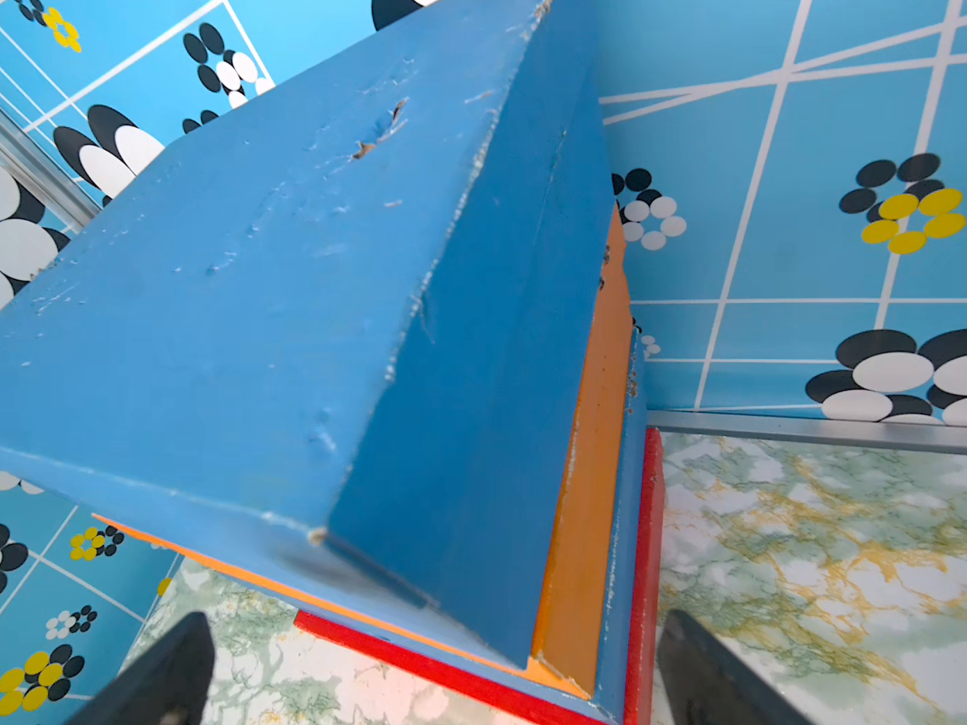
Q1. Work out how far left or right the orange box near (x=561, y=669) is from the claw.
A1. right 5.8 cm

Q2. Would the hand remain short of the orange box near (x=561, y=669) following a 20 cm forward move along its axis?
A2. no

